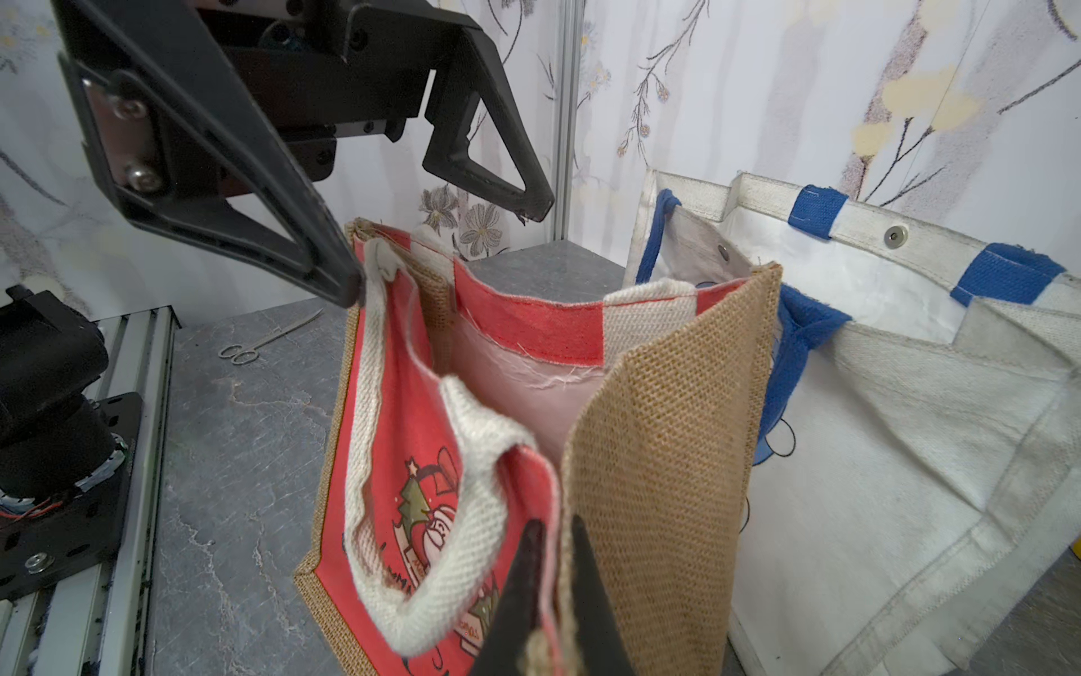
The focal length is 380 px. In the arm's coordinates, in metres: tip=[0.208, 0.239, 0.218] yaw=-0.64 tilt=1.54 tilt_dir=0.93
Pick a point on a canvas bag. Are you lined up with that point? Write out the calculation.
Canvas bag: at (914, 498)
Where the gripper would land if lowered vertically: (550, 545)
Gap right in the image ≈ 0.158 m
Gap up in the image ≈ 0.054 m
Image right, in the arm's axes = (cos(yaw), sin(yaw)) = (cos(-0.64), sin(-0.64)) = (0.802, -0.597)
Image up, in the arm's axes = (-sin(yaw), cos(yaw)) = (0.597, 0.802)
Move = gap right × image right + gap up × image up = 0.158 × (0.802, -0.597) + 0.054 × (0.597, 0.802) = (0.159, -0.051) m
New position = tip + move = (0.208, 0.239) + (0.159, -0.051) = (0.367, 0.188) m
Length of the move = √(0.159² + (-0.051)²) = 0.167 m
Lined up (within 0.02 m)? 0.167 ≥ 0.02, so no
